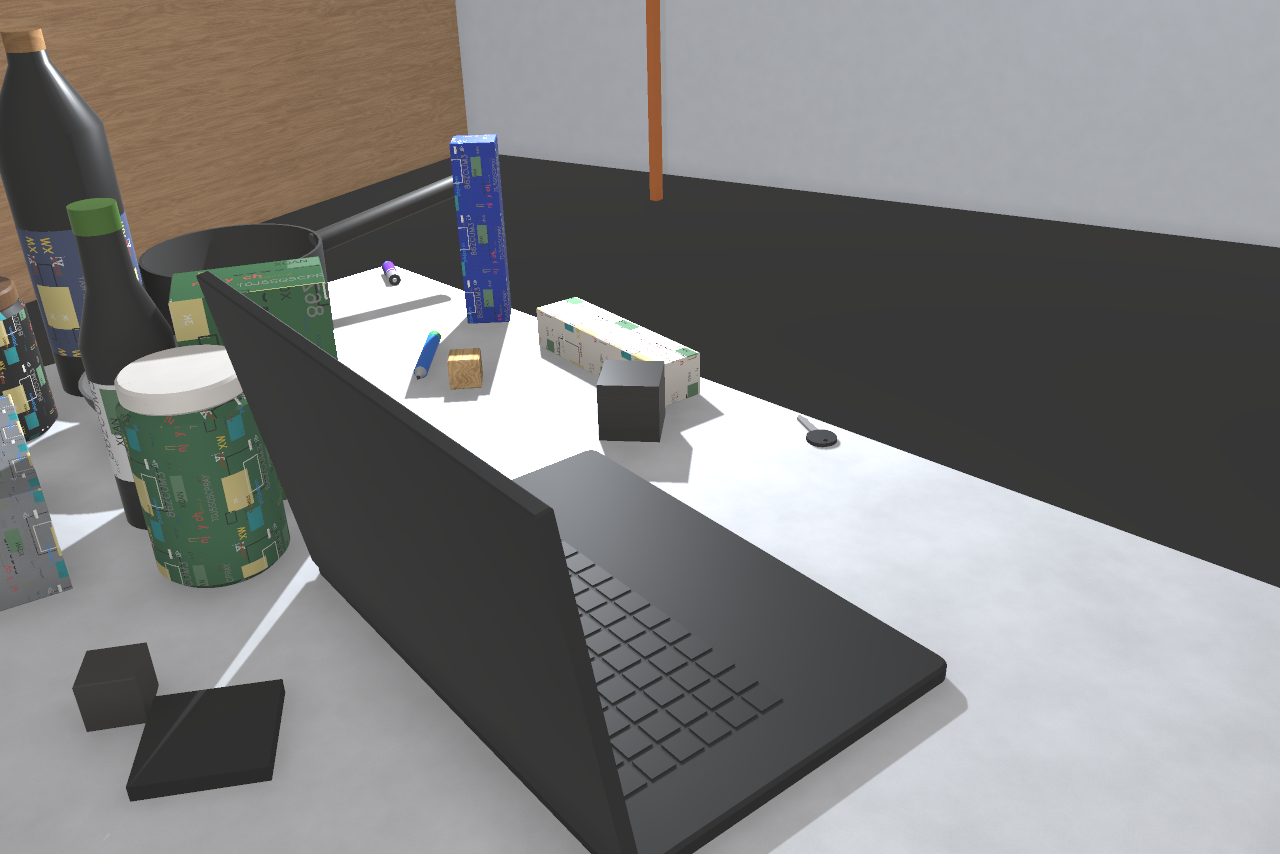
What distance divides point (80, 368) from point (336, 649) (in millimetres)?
488

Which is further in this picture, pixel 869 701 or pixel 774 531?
pixel 774 531

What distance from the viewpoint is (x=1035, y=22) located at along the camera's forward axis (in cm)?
367.9

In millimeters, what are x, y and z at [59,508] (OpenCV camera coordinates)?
(-435, 61, 821)

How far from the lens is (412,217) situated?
414.9cm

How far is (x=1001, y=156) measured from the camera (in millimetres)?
3912

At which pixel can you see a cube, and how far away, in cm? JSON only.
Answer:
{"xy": [465, 368], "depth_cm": 98.2}

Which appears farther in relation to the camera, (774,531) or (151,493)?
(774,531)

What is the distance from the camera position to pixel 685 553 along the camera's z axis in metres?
0.72

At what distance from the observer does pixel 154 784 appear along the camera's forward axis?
55.6 centimetres

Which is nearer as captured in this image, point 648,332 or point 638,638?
point 638,638

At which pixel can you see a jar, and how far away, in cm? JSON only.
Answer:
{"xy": [200, 468], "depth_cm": 68.0}

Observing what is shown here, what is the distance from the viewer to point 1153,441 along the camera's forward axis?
2.43m

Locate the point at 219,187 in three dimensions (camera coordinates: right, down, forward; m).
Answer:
(-1.513, -0.862, 3.944)

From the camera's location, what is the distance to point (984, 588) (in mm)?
702

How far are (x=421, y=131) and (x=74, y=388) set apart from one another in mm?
4031

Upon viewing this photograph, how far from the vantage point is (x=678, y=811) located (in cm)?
52.8

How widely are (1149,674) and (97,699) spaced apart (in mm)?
586

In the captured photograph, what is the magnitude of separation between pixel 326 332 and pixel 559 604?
0.44 meters
